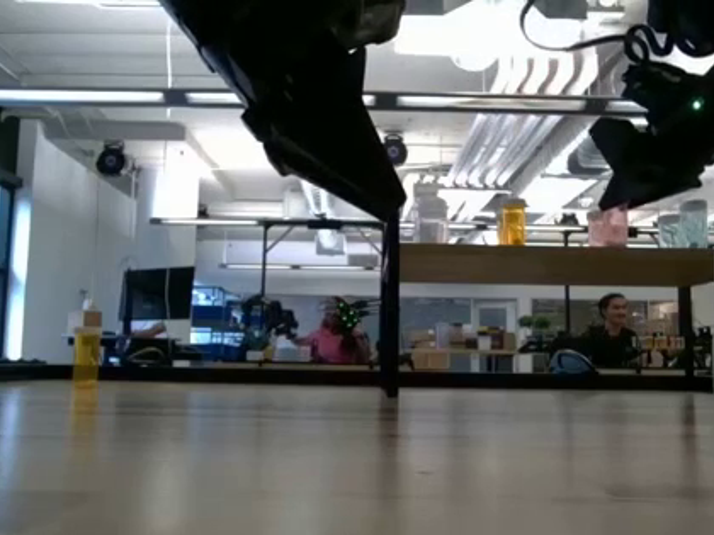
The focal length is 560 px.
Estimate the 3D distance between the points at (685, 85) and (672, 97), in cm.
1.3
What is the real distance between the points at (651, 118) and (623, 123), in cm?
5.2
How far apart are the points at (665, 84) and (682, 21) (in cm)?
5.4
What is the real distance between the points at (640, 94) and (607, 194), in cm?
10.3
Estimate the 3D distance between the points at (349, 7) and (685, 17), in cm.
38.9
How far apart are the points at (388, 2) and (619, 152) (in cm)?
27.9
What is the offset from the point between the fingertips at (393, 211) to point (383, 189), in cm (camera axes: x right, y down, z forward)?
-0.7, -0.8, -2.7
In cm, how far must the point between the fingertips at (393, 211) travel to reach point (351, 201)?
3.1
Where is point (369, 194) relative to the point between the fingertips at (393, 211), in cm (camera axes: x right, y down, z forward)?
-1.5, -0.4, -2.8
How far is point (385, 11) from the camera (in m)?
0.302
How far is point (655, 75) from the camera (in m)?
0.514
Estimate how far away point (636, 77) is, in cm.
51.7
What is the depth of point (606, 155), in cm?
49.4
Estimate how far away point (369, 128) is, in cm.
29.1
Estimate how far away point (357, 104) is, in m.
0.287
